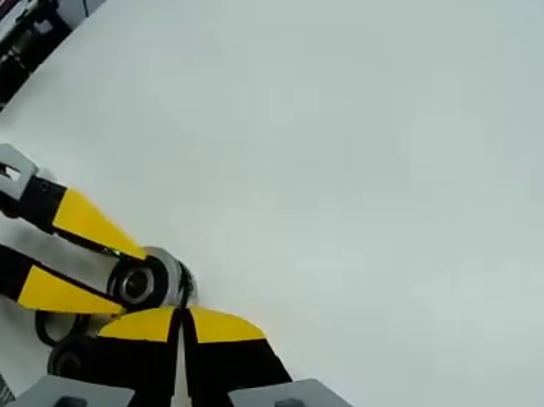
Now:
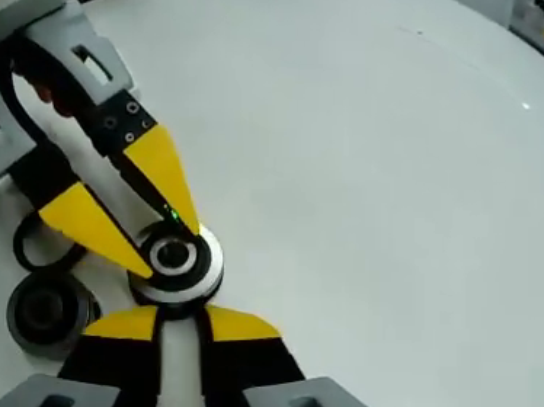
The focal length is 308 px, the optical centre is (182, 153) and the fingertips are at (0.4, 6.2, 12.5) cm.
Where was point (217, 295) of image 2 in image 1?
[194, 295]
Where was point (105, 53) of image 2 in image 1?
[7, 154]
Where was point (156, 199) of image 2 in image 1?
[99, 248]
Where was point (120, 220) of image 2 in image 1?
[81, 278]
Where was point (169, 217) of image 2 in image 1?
[117, 255]
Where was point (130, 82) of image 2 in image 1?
[34, 167]
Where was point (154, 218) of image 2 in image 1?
[114, 261]
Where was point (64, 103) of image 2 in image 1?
[6, 209]
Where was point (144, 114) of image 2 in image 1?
[54, 186]
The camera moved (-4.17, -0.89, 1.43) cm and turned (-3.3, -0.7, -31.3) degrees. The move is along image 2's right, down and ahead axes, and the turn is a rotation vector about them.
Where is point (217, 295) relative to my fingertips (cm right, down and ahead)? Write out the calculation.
In image 1: (194, 295)
Lens distortion: too large to triangulate
Depth ≈ 12.7 cm
Right of the camera ≈ 1.6 cm
Down from the camera ≈ 6.4 cm
From the fingertips = (right, down, depth) − fingertips = (1.6, 6.4, 12.7) − (0.4, 6.2, 12.5) = (1.2, 0.2, 0.2) cm
Would closing now pinch that exact spot? yes
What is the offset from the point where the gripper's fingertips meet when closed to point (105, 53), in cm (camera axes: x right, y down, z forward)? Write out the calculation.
In image 1: (7, 154)
Lens distortion: too large to triangulate
Depth ≈ 13.4 cm
Right of the camera ≈ -3.6 cm
Down from the camera ≈ -4.6 cm
From the fingertips = (right, down, depth) − fingertips = (-3.6, -4.6, 13.4) − (0.4, 6.2, 12.5) = (-4.0, -10.8, 0.9) cm
Would closing now pinch that exact spot? no
